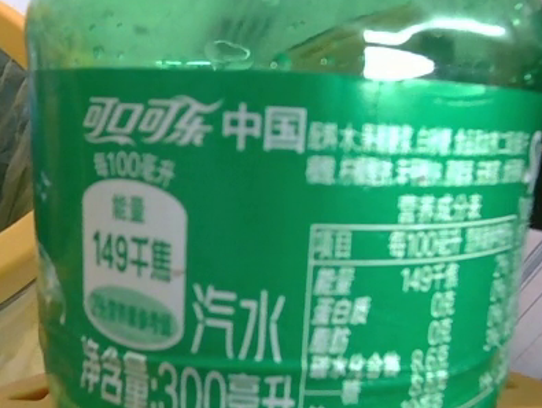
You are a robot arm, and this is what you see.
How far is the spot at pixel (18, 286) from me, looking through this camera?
around 15.3 cm
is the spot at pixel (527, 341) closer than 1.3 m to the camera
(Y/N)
Y
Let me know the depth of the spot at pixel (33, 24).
around 5.7 cm
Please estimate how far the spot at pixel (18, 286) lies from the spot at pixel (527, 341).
around 76.5 cm
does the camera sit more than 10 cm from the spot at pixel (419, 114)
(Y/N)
N
